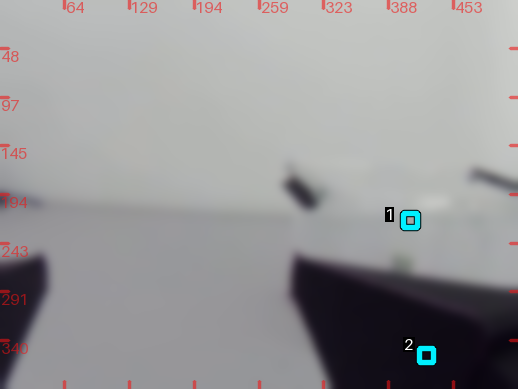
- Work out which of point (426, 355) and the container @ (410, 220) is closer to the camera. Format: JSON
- {"value": "point (426, 355)"}
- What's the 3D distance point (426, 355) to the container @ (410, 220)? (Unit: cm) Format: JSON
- {"value_cm": 29.8}
